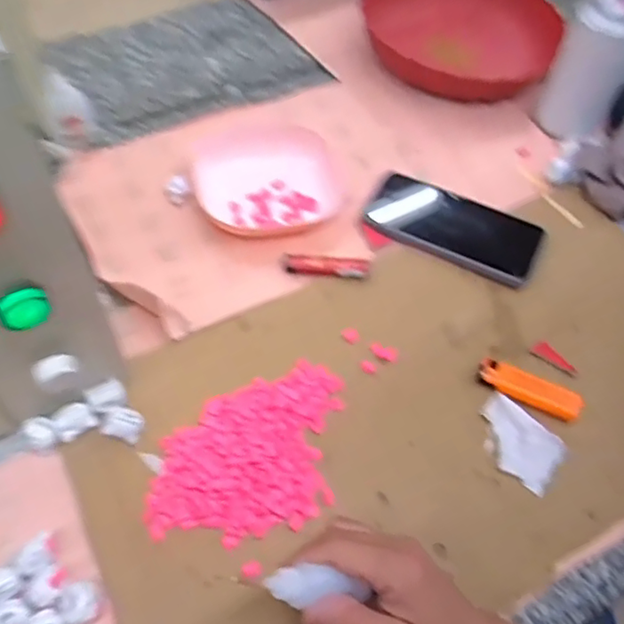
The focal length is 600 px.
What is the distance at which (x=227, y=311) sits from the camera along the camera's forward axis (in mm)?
511

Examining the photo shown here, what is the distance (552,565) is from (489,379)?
5.50 inches

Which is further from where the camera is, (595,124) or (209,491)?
(595,124)

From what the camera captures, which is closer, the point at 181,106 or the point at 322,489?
the point at 322,489

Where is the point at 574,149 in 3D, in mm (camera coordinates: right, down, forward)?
(270, -167, 616)

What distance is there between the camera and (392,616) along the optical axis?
329 mm

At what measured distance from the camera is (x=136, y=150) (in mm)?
617

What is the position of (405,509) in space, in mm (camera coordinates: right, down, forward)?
(67, 142, 429)

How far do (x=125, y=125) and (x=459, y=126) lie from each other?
0.360m

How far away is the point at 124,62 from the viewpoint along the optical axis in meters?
0.694

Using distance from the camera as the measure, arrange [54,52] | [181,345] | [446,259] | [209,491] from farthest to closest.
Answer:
[54,52], [446,259], [181,345], [209,491]

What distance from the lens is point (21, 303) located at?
0.327m

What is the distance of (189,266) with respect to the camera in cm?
53.6

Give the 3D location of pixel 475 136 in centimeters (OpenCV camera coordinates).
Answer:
(17.7, -19.0, 65.0)

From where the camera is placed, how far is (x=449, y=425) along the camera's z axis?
0.465 meters

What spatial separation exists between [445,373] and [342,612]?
0.215 meters

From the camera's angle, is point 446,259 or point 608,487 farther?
point 446,259

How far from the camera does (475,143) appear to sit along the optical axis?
0.645 meters

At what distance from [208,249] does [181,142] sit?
14.4 cm

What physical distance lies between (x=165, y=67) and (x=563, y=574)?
0.644m

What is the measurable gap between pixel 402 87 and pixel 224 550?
0.523 meters

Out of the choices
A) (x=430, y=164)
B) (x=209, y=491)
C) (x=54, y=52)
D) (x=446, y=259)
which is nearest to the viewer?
(x=209, y=491)

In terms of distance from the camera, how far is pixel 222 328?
49.4cm
